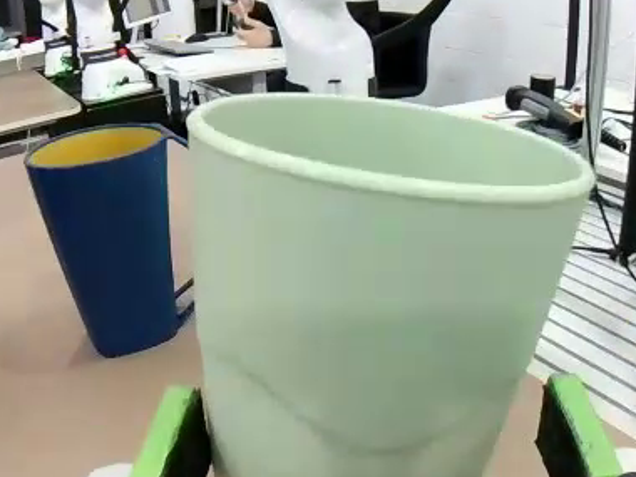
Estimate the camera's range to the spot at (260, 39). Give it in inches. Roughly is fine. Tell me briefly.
Close to 91 inches.
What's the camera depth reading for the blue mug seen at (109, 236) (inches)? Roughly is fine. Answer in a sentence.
It's about 12 inches away.
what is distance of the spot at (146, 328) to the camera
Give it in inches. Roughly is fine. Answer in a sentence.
The depth is 13 inches.
